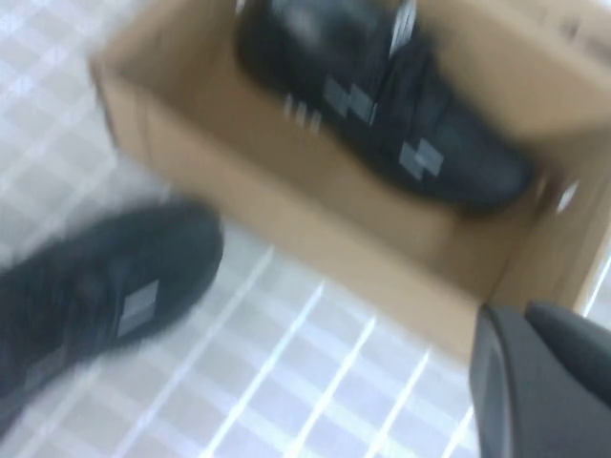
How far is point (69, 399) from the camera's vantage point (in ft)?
1.104

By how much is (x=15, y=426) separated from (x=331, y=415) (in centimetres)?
18.0

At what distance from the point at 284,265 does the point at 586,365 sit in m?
0.315

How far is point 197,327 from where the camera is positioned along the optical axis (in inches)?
14.30

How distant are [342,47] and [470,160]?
0.371 feet

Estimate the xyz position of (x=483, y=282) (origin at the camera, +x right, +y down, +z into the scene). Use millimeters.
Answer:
(125, 29, 402)

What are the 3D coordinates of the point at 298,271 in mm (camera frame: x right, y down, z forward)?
(-4, 20, 388)

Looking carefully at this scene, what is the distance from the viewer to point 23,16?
424 millimetres

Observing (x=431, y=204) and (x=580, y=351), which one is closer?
(x=580, y=351)

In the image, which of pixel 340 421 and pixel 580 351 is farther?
pixel 340 421

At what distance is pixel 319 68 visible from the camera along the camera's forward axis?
38.7 cm

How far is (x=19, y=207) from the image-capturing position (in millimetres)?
371

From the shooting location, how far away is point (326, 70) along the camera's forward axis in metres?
0.385

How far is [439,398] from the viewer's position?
0.366m

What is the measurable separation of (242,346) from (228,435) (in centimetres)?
5.3

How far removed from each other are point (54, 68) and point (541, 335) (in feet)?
1.341

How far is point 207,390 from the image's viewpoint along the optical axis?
1.147 feet

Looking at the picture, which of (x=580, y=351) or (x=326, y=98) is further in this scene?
(x=326, y=98)

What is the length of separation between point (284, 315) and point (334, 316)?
3.3 centimetres

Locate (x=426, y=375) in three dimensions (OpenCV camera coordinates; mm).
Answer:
(78, 86, 371)

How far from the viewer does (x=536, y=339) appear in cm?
8.7
